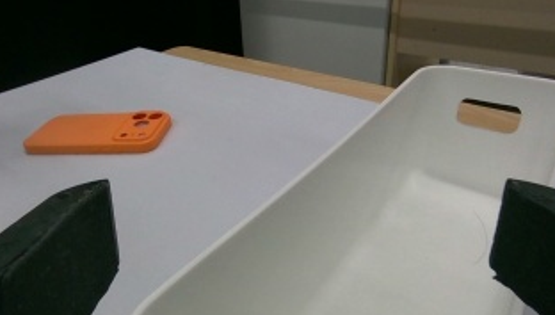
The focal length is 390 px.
<question>What depth does the camera see the surface at (532, 134) at? (in centimeters) Roughly is fine. Number only.</question>
<answer>26</answer>
<question>Verify: the surface at (70, 24) has smaller depth from the camera than the surface at (198, 209). True or false?</question>
<answer>false</answer>
<question>How far is the surface at (2, 250) from where the picture was taken? (in centimeters) Roughly is fine. Number only.</question>
<answer>6</answer>
<question>Depth to the surface at (527, 13), please. (in centimeters) Roughly is fine. Number only.</question>
<answer>121</answer>
